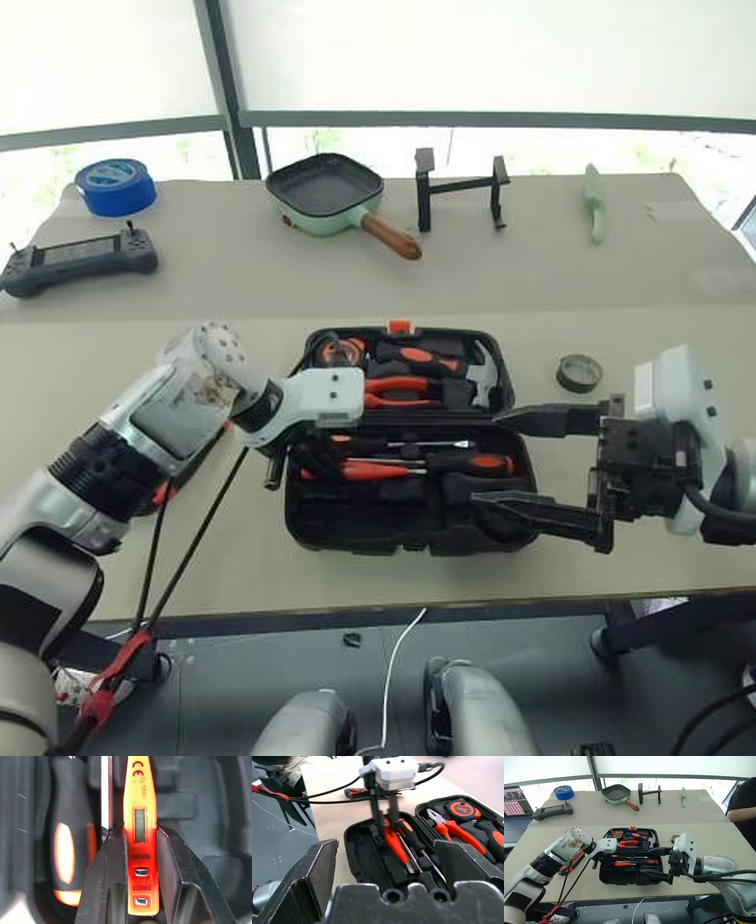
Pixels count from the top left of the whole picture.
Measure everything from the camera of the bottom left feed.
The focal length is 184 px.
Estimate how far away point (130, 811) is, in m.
0.092
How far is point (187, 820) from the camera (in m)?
0.121
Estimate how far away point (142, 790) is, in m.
0.092
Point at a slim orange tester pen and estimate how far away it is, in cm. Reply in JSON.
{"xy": [138, 826], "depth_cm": 9.1}
